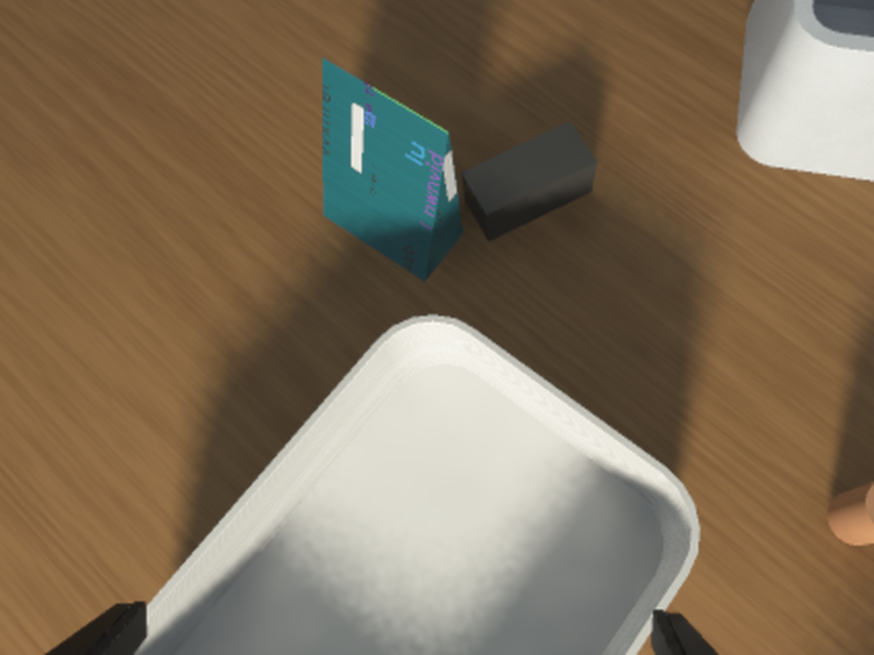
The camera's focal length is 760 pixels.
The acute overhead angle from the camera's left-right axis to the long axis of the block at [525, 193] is 26 deg.
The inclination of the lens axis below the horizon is 69 deg.
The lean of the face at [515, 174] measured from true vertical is 90 deg.
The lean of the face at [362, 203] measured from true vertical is 20 deg.
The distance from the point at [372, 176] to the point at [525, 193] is 2.1in.
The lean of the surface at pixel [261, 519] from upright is 0 deg.
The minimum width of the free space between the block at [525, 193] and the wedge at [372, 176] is 0.3in.
